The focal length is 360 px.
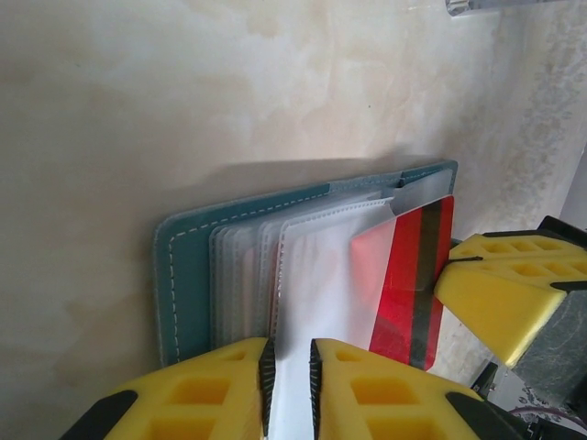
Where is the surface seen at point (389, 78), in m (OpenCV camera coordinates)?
(0.035, -0.049, 0.122)

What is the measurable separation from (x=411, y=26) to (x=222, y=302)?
0.110m

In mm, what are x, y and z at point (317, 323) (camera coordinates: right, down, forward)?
(9, 29, 105)

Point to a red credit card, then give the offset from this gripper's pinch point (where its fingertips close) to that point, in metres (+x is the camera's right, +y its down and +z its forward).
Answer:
[417,274], offset (0.049, -0.015, 0.044)

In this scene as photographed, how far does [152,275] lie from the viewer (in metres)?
0.079

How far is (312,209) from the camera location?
97 mm

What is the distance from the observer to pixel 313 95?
9.9 cm

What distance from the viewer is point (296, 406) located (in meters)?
0.109

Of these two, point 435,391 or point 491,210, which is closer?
point 435,391

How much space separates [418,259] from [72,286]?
0.112 metres

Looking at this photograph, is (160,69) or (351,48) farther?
(351,48)

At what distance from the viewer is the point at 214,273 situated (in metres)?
0.086

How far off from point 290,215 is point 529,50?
225mm

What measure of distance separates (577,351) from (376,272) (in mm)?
82

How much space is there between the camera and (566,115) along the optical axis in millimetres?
370

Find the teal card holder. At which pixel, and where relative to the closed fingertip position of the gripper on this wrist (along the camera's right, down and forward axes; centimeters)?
(184, 274), offset (-2.4, -2.3, -1.2)

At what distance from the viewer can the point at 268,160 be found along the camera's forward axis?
0.095 m

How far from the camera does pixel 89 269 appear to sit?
0.070 meters

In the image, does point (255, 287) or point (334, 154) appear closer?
point (255, 287)
